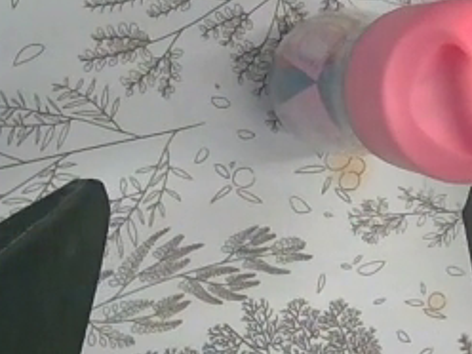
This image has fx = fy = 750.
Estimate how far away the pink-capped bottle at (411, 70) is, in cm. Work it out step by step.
True span ≈ 3.6 cm
Edges: (411, 6), (411, 168)
Span in pixels = 168 − 6 = 162 px
Distance = focal length × true span ÷ span in pixels = 750 × 3.6 ÷ 162 = 16.7 cm
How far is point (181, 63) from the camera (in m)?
0.271
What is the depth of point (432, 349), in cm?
30.0
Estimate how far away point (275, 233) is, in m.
0.282
